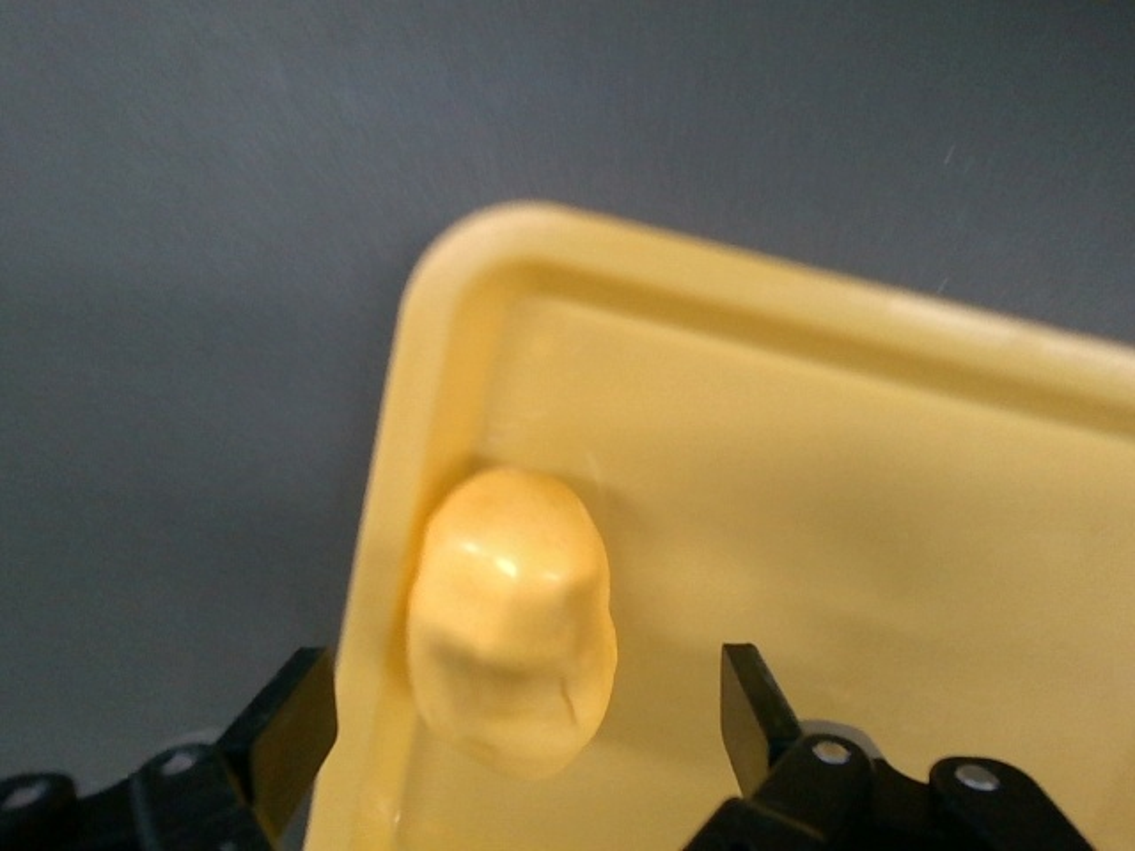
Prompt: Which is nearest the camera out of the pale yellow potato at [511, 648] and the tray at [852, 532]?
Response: the pale yellow potato

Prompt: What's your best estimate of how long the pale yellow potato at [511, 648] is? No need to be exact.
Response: Roughly 0.09 m.

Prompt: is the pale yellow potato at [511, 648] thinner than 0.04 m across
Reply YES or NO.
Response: NO

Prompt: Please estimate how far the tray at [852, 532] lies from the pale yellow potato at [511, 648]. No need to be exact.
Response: It comes to 0.12 m.

